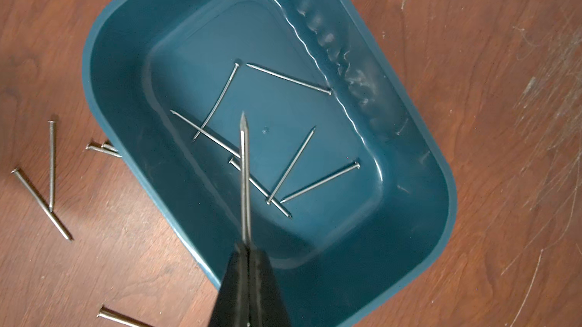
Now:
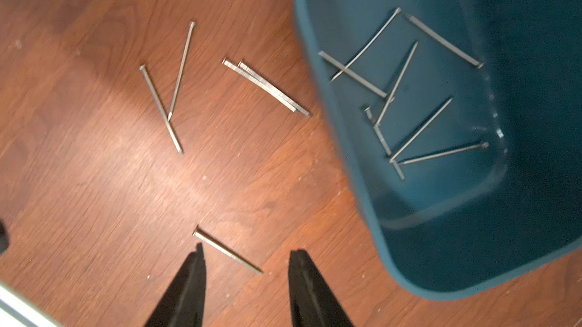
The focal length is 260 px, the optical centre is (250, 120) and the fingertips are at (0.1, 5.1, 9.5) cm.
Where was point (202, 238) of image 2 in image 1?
[109, 317]
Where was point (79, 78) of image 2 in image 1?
out of view
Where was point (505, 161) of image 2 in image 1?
[380, 174]
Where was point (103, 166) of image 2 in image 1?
[0, 269]
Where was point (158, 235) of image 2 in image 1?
[67, 323]
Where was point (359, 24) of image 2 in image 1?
[206, 84]
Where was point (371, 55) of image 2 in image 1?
[225, 108]
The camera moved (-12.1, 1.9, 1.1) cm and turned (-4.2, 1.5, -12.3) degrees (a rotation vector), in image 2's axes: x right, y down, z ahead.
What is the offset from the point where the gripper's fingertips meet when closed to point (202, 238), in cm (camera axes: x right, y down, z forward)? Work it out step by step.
In image 1: (109, 317)
Lens distortion: small
With the camera's turn undone = (109, 317) rotated by (4.2, -1.5, 12.3) degrees = (71, 258)
Disparity in x = 71 − 202 = -131 px
Pixels from centre = 71 − 250 = -179 px
Depth = (focal length × move right − pixels from centre × move ahead) ÷ disparity = (260 × (-12.1) − (-179) × 1.1) ÷ (-131) = (-3146 − (-196.9)) ÷ (-131) = -2949.1 ÷ (-131) = 22.5 cm
Right of the camera ≈ -4.2 cm
Down from the camera ≈ 9.5 cm
From the fingertips = (right, down, depth) − fingertips = (-4.2, 9.5, 22.5) − (0.1, 5.1, 9.5) = (-4.3, 4.4, 13.0) cm
Would closing now pinch that exact spot? no
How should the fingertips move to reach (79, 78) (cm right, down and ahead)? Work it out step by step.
In image 1: out of view, so can't triangulate
Depth ≈ 20.4 cm
Right of the camera ≈ -13.4 cm
Down from the camera ≈ -3.0 cm
From the fingertips = (right, down, depth) − fingertips = (-13.4, -3.0, 20.4) − (0.1, 5.1, 9.5) = (-13.5, -8.1, 10.9) cm
Would closing now pinch that exact spot? no
